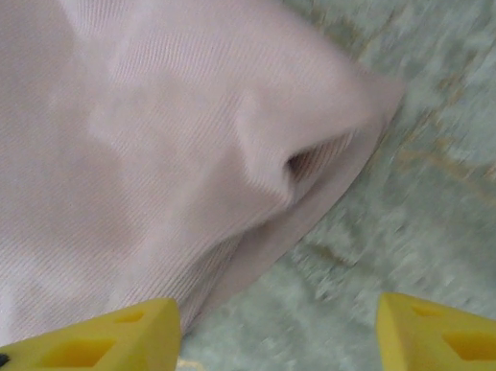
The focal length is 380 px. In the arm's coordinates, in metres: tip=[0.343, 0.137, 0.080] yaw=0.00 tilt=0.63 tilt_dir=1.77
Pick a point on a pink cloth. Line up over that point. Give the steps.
Pink cloth: at (115, 172)
Where the gripper would land: (299, 283)
Offset right in the picture: about -0.080 m
Offset up in the picture: about 0.049 m
Picture right, in the arm's axes = (cos(yaw), sin(yaw)) = (cos(0.00), sin(0.00)) = (1.000, 0.000)
Picture up, in the arm's axes = (-sin(yaw), cos(yaw)) = (0.000, 1.000)
Move = offset right * picture right + offset up * picture up = -0.080 * (1.000, 0.000) + 0.049 * (0.000, 1.000) = (-0.080, 0.049) m
New position = tip + move = (0.343, 0.137) + (-0.080, 0.049) = (0.263, 0.186) m
Distance to move = sqrt((-0.080)^2 + 0.049^2) = 0.094 m
Already lined up (within 0.02 m)? 0.094 >= 0.02, so no
